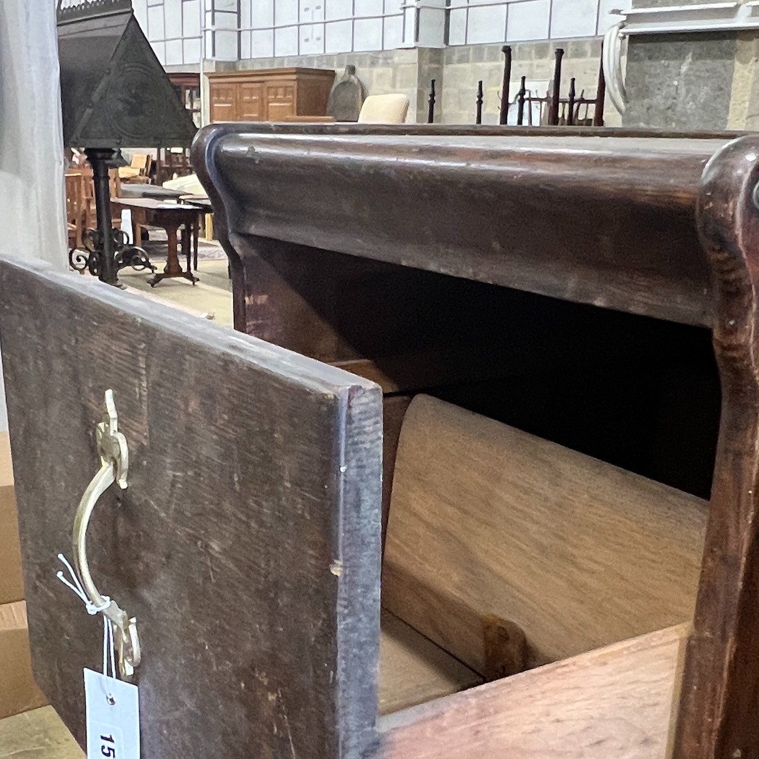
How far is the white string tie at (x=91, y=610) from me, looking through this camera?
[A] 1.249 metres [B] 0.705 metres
[B] 0.705 metres
